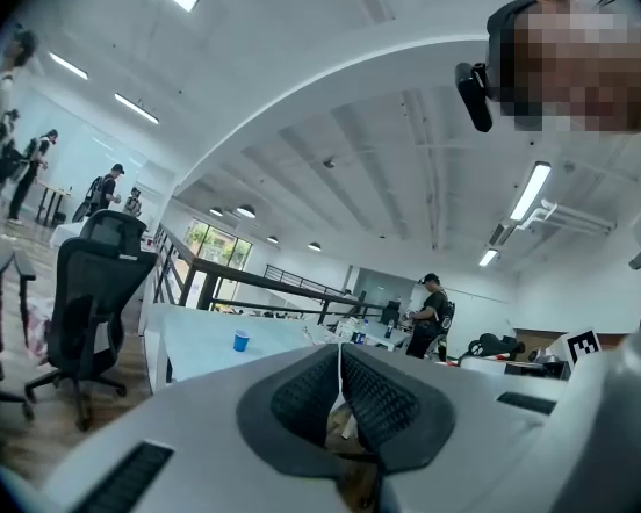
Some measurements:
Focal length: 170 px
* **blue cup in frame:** yes
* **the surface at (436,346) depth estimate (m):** 2.27
